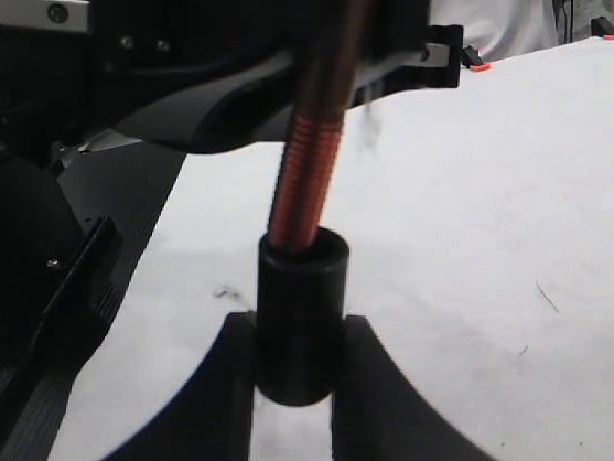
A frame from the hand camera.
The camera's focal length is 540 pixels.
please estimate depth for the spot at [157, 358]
31 centimeters, roughly.
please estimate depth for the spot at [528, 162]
39 centimeters, roughly.
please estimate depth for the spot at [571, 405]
22 centimeters, roughly.
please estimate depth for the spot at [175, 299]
35 centimeters, roughly.
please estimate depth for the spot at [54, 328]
35 centimeters, roughly.
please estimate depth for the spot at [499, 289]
29 centimeters, roughly.
